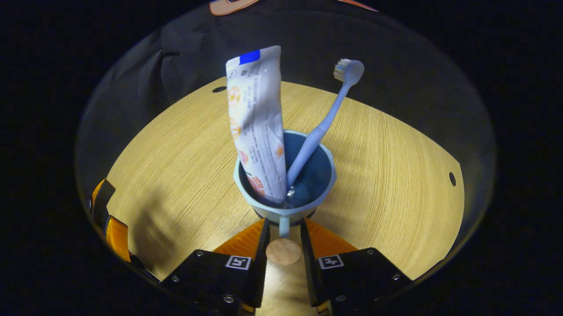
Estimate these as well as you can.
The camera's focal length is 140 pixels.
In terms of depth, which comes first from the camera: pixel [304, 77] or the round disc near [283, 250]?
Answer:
the round disc near [283, 250]
